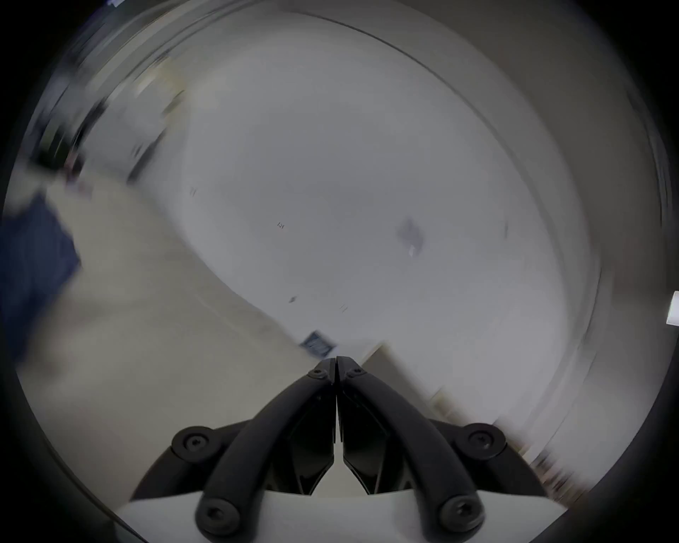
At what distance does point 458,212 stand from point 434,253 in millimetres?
432

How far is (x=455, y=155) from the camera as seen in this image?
133.5 centimetres

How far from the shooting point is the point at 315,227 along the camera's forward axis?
1167 millimetres

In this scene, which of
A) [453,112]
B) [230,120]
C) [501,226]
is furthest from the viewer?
[501,226]

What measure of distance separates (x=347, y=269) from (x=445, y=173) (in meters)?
1.104

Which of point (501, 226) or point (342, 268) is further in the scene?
point (501, 226)

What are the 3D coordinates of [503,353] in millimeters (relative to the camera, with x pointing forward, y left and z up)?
(1616, -1796, -897)

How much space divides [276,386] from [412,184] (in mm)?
1426

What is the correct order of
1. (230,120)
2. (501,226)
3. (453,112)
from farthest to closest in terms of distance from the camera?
(501,226) → (453,112) → (230,120)

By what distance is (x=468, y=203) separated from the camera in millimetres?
1389

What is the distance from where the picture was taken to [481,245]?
4.727ft

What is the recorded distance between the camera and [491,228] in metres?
1.466

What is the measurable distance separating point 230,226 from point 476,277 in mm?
1865

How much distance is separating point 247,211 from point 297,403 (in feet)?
3.992

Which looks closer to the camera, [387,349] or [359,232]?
[359,232]

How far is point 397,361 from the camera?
1330 millimetres

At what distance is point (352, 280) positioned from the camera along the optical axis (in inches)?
48.48

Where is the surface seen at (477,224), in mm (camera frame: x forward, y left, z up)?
(1420, -1164, 402)

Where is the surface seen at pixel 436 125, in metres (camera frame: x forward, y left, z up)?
(1.267, -0.810, 1.228)

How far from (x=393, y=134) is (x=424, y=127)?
33.7cm

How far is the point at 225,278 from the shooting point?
1.071m

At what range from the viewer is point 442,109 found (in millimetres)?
1224

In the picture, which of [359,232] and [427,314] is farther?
[427,314]
